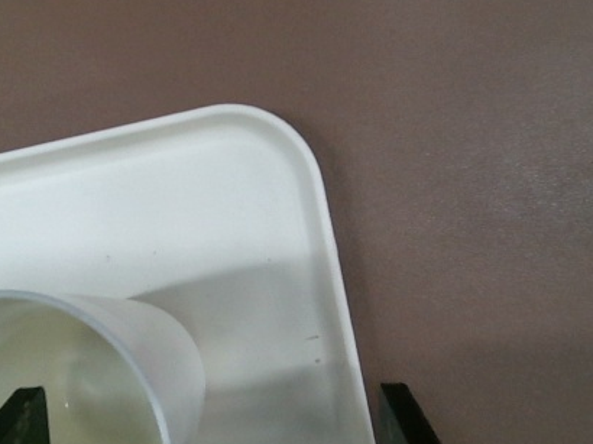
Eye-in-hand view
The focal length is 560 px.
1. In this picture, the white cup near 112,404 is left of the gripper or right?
Left.
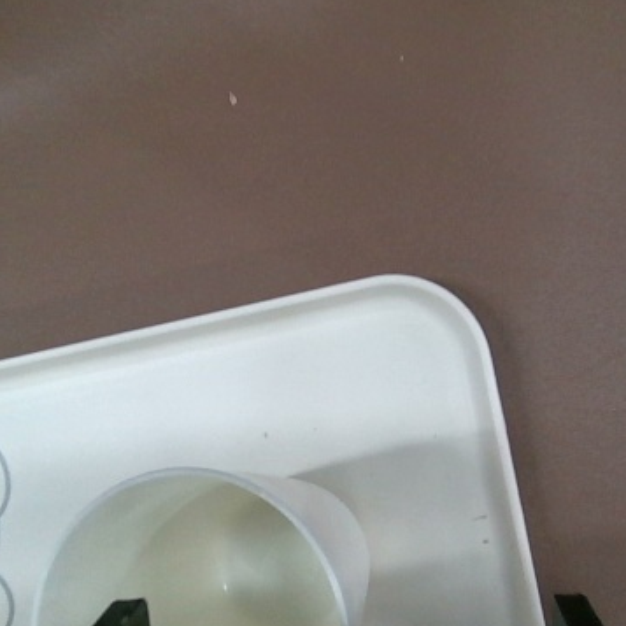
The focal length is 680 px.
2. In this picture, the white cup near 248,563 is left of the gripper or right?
Left.
